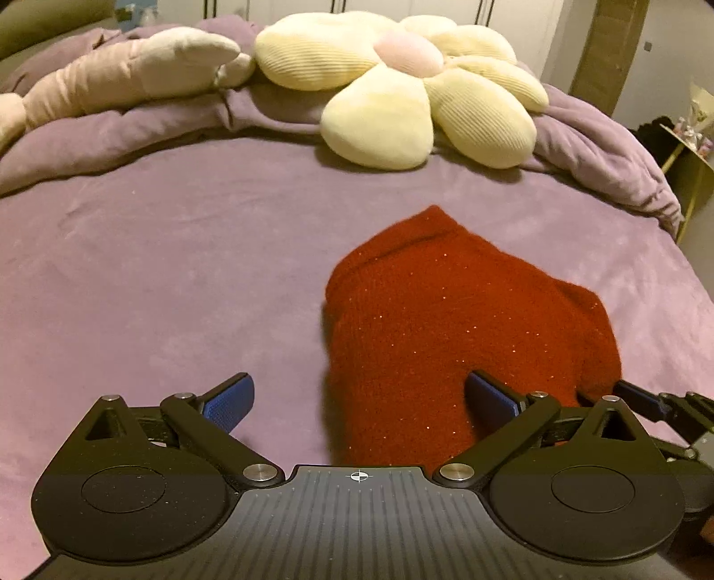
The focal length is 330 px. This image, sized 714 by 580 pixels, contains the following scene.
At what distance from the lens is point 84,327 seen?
0.222 meters

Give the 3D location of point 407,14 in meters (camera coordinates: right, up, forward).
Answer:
(0.270, 1.542, 1.354)

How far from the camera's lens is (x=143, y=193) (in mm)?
348

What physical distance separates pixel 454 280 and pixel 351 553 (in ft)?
0.525

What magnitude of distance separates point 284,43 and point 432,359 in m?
0.479

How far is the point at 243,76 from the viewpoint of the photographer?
0.432 metres

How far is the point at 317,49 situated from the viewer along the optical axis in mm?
394

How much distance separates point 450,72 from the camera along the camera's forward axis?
452 millimetres

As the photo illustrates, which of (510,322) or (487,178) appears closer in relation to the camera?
(510,322)

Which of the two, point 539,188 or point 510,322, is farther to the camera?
point 539,188

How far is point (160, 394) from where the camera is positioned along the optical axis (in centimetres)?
20.4

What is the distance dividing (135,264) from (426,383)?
0.949 ft

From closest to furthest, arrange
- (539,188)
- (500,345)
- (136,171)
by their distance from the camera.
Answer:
(500,345)
(136,171)
(539,188)

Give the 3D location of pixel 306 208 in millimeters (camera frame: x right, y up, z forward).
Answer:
(-57, 96, 360)

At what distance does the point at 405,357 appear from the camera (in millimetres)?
155

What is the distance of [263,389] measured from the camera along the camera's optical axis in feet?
0.720

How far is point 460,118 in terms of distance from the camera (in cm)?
43.6

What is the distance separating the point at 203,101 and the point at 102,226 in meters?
0.258

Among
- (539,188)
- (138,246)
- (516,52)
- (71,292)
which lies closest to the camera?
(71,292)

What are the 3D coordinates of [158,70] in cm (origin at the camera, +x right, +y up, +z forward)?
(-30.1, 33.8, 35.2)

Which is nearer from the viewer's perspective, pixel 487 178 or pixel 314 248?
pixel 314 248

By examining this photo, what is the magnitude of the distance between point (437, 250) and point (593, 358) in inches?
5.02

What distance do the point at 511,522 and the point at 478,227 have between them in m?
0.366
